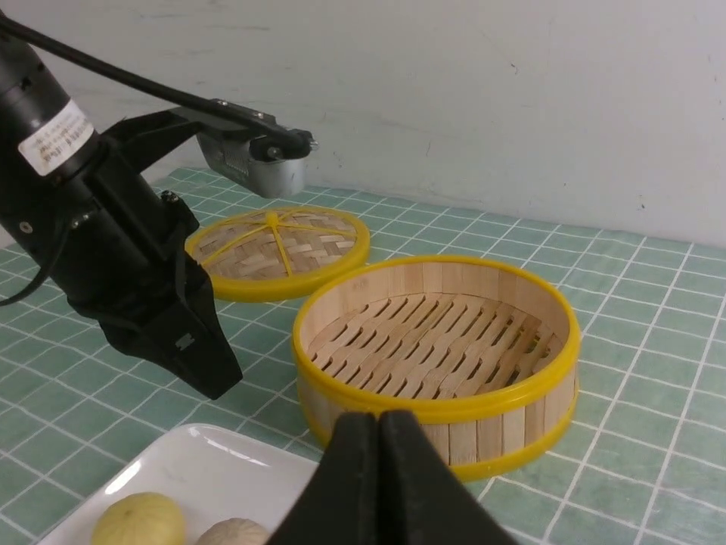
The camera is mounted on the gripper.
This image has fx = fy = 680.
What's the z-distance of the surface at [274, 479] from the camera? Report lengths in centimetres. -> It's roughly 47.9 cm from the lens.
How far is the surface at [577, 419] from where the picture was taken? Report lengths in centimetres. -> I'd estimate 53.4 cm.
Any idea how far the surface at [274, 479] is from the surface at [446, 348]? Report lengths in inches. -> That's roughly 7.4 in.
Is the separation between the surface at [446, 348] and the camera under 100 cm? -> yes
